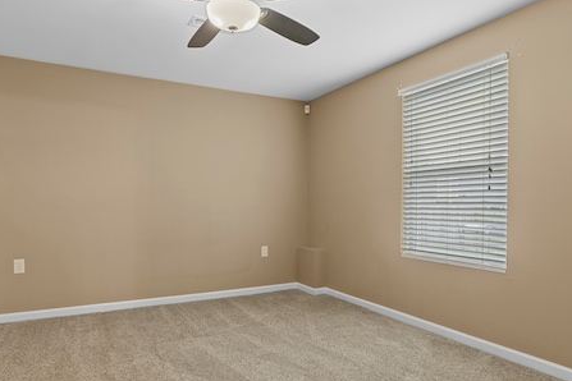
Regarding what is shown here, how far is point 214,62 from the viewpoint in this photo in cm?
355

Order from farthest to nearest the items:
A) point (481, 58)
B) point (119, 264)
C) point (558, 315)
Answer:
1. point (119, 264)
2. point (481, 58)
3. point (558, 315)

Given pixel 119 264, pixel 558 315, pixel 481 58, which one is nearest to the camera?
pixel 558 315

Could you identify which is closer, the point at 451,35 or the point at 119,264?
the point at 451,35

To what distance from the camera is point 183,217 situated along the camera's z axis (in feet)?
13.5

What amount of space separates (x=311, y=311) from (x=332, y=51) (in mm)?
2432

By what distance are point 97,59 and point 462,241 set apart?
11.4 ft

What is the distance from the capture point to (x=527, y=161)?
105 inches

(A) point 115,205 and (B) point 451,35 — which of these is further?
(A) point 115,205

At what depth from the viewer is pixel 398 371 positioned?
8.07 feet

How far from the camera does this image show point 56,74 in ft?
11.6

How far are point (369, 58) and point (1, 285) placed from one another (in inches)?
152

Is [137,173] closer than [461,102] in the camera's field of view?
No

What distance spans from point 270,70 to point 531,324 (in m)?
2.97

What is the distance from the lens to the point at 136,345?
9.05 feet

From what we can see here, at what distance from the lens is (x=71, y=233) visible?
353cm

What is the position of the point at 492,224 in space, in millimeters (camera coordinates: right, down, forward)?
(1478, 251, 2879)

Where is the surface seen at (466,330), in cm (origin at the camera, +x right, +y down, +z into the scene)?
(138, 108, 301)

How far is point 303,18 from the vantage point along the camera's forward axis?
110 inches

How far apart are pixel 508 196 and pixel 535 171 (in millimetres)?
230

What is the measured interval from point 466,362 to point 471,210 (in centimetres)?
110

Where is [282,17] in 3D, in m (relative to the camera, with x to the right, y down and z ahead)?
(-0.03, -0.95, 2.16)

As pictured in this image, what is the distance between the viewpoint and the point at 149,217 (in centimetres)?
391
